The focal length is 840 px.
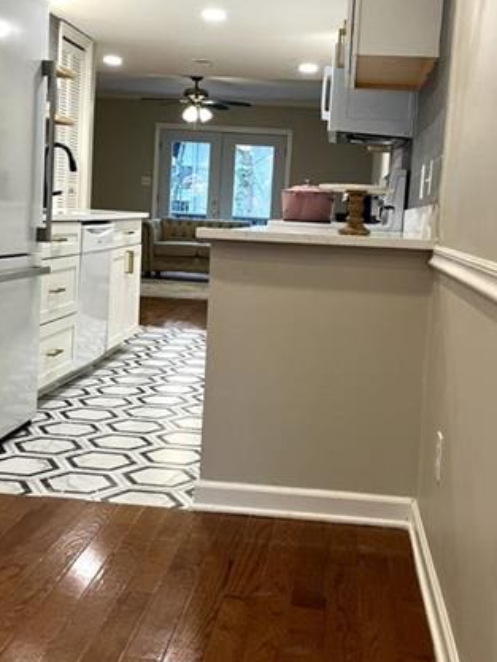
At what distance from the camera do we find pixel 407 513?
8.83 feet

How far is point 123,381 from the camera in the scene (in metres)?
4.61

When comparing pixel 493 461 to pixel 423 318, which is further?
pixel 423 318

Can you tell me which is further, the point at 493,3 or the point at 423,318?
the point at 423,318

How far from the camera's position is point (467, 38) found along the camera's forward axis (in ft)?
6.97

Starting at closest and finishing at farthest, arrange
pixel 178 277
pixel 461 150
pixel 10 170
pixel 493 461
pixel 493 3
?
pixel 493 461 < pixel 493 3 < pixel 461 150 < pixel 10 170 < pixel 178 277

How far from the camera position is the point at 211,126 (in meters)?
11.3

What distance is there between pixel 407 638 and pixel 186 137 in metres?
10.1

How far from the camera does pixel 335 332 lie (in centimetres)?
264

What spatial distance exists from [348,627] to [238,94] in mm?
9366

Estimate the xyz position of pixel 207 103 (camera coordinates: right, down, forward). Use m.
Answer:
(-0.43, -2.34, 8.54)

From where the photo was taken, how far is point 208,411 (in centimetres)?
270

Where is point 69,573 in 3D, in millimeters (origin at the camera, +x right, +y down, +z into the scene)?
(-465, 628, 2190)

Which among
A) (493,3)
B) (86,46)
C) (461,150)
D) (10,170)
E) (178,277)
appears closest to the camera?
(493,3)

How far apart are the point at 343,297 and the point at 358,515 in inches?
27.5

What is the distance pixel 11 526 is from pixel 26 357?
1.09m

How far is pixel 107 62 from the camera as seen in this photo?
7386 millimetres

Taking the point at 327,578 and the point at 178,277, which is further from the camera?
the point at 178,277

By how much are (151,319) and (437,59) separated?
442cm

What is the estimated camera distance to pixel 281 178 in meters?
11.3

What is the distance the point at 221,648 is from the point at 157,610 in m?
0.22

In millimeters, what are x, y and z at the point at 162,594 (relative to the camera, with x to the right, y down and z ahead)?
(-214, 655, 2112)

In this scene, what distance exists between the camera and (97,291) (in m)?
4.75
